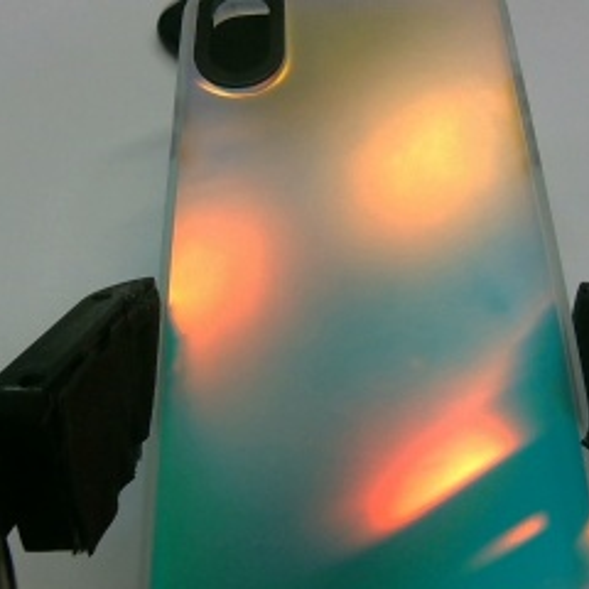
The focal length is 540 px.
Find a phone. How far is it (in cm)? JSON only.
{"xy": [374, 465], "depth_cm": 7.9}
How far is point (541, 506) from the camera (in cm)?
7.8
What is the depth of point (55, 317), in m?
0.159
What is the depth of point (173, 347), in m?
0.084
